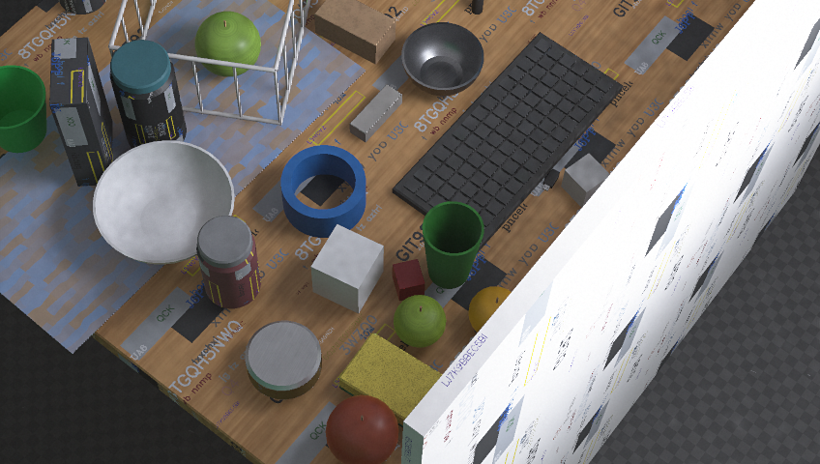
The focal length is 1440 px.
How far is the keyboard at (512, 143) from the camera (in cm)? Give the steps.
Actual size: about 13.0 cm
Edges: (470, 106), (546, 173)
Size in the image = sqrt((546 - 470)^2 + (173 - 106)^2) = 101 px
Distance = focal length * actual size / size in the image = 1440 * 13.0 / 101 = 185.3 cm
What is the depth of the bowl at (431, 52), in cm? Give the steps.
Actual size: about 9.8 cm
Edges: (406, 40), (476, 75)
Size in the image = sqrt((476 - 406)^2 + (75 - 40)^2) = 78 px
Distance = focal length * actual size / size in the image = 1440 * 9.8 / 78 = 180.9 cm
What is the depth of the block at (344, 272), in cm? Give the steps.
Actual size: about 8.4 cm
Edges: (331, 299), (363, 236)
Size in the image = sqrt((363 - 331)^2 + (299 - 236)^2) = 71 px
Distance = focal length * actual size / size in the image = 1440 * 8.4 / 71 = 170.4 cm
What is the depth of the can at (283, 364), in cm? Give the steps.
Actual size: about 8.8 cm
Edges: (283, 321), (283, 398)
Size in the image = 398 - 321 = 77 px
Distance = focal length * actual size / size in the image = 1440 * 8.8 / 77 = 164.6 cm
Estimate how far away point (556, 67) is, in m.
1.816
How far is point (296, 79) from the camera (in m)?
1.816
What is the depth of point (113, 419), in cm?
237.1
